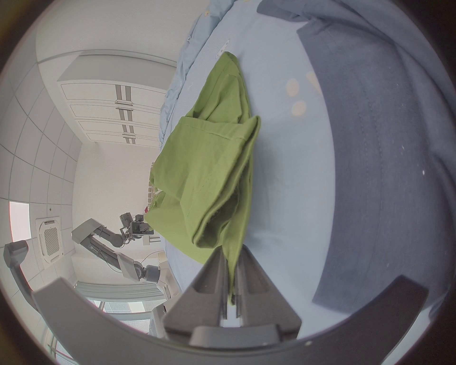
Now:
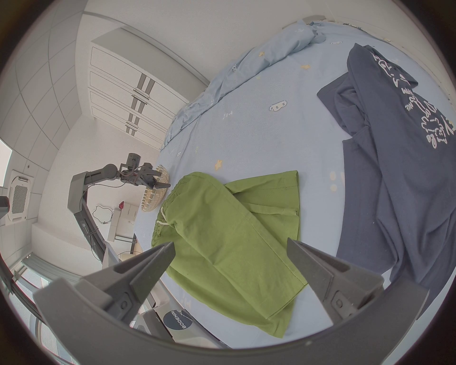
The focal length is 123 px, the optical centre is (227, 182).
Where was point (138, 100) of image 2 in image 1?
[124, 110]
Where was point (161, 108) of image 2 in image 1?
[148, 109]
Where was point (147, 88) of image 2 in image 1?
[126, 96]
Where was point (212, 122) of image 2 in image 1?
[181, 102]
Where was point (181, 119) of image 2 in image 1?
[164, 112]
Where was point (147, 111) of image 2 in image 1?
[136, 116]
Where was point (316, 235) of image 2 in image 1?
[280, 219]
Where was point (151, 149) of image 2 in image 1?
[153, 150]
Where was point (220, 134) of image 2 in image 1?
[185, 110]
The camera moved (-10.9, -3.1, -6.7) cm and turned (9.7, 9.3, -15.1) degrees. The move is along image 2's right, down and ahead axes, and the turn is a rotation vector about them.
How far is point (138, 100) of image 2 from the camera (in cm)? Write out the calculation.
Same point in image 1: (124, 110)
Lens distortion: too large to triangulate
Depth by eye ≈ 120.2 cm
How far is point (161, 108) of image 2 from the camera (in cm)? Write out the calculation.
Same point in image 1: (148, 109)
Lens distortion: too large to triangulate
Depth by eye ≈ 134.0 cm
